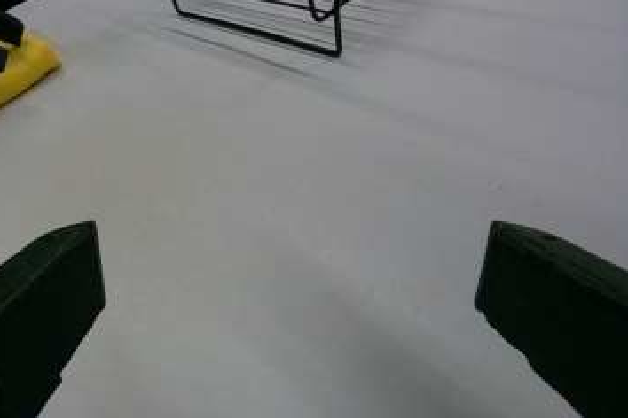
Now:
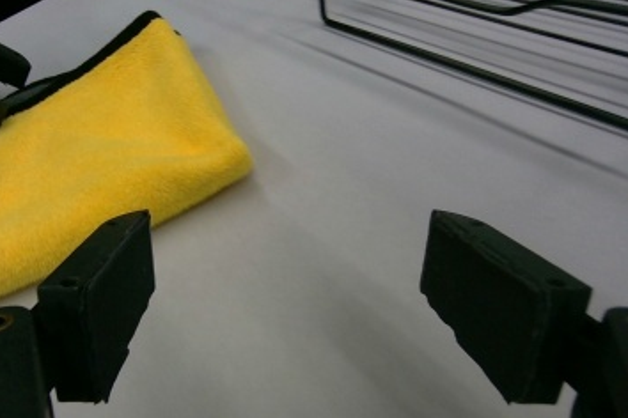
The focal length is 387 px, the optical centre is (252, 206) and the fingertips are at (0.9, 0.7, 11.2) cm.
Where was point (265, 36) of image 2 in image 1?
[140, 25]
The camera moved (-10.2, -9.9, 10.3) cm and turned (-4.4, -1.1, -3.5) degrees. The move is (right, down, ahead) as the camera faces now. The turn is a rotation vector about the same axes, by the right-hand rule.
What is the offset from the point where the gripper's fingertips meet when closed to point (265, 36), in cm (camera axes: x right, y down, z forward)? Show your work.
In image 1: (140, 25)
Lens distortion: small
Corrected for the turn = (140, 25) rotated by (4.4, 1.1, 3.5) degrees = (156, -18)
Parallax in x = 156 - 265 = -109 px
Pixels from centre = 156 - 252 = -96 px
Depth = (focal length · move right - pixels from centre · move ahead) / parallax = (387 · (-10.2) - (-96) · 10.3) / (-109) = (-3947.4 - (-988.8)) / (-109) = -2958.6 / (-109) = 27.1 cm
Right of the camera ≈ 0.9 cm
Down from the camera ≈ -12.1 cm
From the fingertips = (right, down, depth) - fingertips = (0.9, -12.1, 27.1) - (0.9, 0.7, 11.2) = (0.0, -12.8, 15.9) cm
Between the fingers? no
